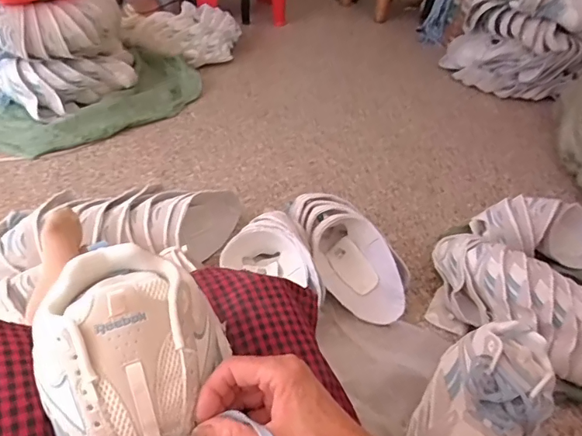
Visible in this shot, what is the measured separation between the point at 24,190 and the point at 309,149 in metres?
0.746

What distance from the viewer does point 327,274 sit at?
991mm

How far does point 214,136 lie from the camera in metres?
1.388

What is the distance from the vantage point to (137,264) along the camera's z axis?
0.387 metres

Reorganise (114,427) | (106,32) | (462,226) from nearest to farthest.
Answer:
1. (114,427)
2. (462,226)
3. (106,32)

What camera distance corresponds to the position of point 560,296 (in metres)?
0.846

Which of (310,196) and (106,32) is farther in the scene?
(106,32)

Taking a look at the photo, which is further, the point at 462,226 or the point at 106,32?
the point at 106,32

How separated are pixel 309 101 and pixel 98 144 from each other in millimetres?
689

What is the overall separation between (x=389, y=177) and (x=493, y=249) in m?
0.471

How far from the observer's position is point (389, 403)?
783 mm

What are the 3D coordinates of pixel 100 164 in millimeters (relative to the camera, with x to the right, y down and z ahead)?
(-499, -141, 1236)

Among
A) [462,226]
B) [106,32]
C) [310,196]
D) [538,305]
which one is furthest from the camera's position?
[106,32]

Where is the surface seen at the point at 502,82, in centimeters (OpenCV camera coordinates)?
(76.0, -48.7, 169.6)

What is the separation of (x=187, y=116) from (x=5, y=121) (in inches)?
19.47

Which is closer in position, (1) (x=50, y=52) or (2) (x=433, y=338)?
(2) (x=433, y=338)

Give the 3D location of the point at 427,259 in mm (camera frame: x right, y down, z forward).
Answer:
(312, 94, 1074)

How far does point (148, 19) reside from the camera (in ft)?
5.332

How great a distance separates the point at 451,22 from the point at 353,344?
1.634 m

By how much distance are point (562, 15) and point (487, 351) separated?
1.311 meters

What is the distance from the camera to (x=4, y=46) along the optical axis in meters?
1.166

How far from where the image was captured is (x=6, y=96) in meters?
1.311

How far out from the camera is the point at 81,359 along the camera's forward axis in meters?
0.313
